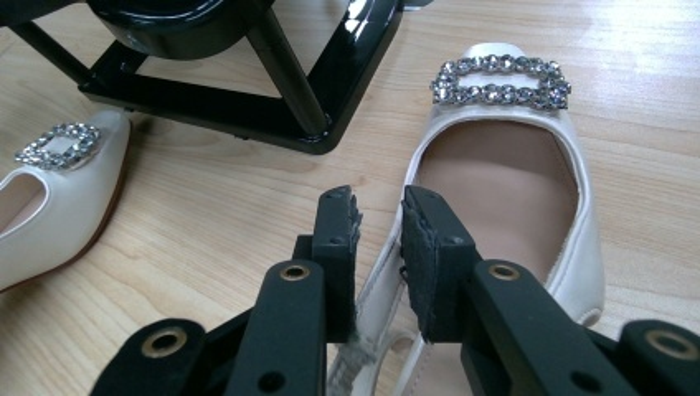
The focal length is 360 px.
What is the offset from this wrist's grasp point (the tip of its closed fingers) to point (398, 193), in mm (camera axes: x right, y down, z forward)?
(18, -9, 82)

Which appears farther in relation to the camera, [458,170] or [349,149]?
[349,149]

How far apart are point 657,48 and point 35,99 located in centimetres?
51.1

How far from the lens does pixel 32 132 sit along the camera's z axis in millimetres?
333

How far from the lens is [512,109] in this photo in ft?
0.44

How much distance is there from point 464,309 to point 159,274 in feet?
0.65

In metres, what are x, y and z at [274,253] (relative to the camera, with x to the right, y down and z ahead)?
(-0.041, 0.031, 0.200)

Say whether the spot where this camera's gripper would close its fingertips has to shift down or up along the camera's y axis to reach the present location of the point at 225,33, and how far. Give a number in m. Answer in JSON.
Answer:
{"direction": "up", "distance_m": 0.073}

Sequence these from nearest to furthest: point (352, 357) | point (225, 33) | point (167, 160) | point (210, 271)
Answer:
1. point (352, 357)
2. point (225, 33)
3. point (210, 271)
4. point (167, 160)

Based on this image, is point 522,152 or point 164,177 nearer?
point 522,152

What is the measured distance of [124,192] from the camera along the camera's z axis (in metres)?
0.26

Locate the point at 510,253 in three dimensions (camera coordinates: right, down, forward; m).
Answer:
(0.069, 0.024, 0.152)

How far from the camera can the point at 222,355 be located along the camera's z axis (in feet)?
0.20

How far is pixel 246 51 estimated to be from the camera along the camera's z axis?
0.963 ft

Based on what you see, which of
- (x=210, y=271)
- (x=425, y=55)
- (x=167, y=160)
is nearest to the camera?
(x=210, y=271)

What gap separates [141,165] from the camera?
0.27m

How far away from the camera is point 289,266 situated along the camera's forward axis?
0.238ft

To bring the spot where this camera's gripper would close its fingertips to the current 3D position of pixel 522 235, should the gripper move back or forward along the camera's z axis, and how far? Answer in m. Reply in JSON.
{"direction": "forward", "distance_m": 0.037}

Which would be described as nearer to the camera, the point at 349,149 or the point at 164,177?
the point at 349,149

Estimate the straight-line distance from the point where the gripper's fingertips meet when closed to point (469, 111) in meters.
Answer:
0.06

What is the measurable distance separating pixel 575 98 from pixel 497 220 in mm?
91

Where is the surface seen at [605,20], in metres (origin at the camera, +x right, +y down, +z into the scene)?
(0.150, -0.104, 0.209)

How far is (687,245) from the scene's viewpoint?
0.15 m

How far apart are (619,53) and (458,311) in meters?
0.20

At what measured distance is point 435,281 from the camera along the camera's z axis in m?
0.07

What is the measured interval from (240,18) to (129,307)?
17.5cm

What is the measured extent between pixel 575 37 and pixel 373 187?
149 mm
